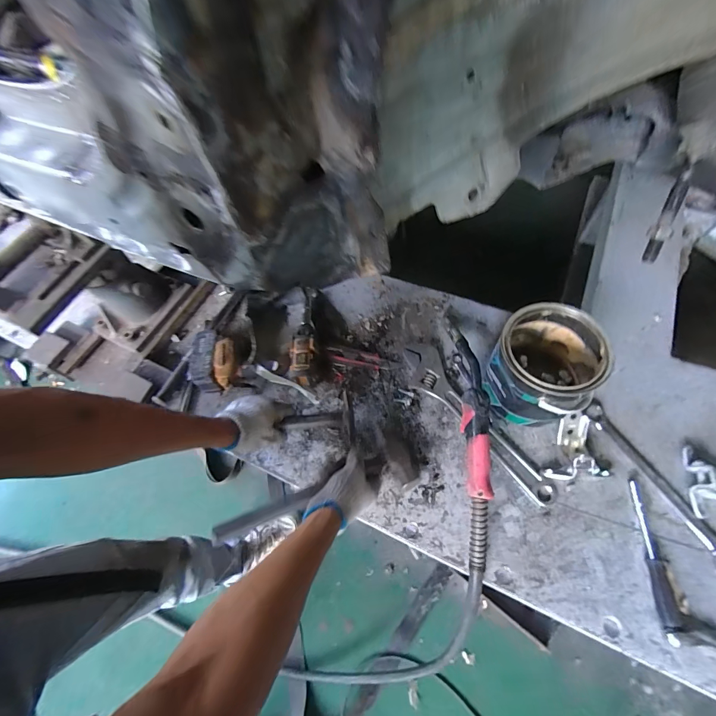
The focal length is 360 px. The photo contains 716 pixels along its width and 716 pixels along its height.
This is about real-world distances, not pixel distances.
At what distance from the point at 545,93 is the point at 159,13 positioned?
37.6 centimetres

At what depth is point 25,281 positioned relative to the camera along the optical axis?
634 millimetres

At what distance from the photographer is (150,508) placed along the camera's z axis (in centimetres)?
121.5

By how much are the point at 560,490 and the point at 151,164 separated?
691mm

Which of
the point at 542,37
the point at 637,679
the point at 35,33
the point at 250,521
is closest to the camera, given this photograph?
the point at 542,37

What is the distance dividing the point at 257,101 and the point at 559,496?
2.166 ft

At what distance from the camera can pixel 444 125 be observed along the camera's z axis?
0.371 metres

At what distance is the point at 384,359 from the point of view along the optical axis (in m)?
0.726

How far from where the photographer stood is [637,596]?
20.43 inches

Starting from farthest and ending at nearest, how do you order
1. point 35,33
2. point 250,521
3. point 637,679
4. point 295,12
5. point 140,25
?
1. point 637,679
2. point 35,33
3. point 250,521
4. point 295,12
5. point 140,25

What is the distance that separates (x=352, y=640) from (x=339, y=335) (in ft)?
2.695

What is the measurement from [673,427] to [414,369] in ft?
1.479

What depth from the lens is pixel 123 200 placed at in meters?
0.358

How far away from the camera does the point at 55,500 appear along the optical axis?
1160 millimetres

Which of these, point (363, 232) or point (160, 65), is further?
point (363, 232)

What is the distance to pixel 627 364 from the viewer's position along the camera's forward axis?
0.703 meters

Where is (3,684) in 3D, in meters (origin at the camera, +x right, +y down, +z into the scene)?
(-0.433, 0.399, 0.440)

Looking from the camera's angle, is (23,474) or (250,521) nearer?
(23,474)

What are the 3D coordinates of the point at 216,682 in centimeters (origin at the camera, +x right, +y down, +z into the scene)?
(-11.5, 26.3, 29.2)

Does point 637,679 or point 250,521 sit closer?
point 250,521

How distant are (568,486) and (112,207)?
2.453 feet

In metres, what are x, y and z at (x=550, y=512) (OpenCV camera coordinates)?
(0.308, 0.248, 0.577)

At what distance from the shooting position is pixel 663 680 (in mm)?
862
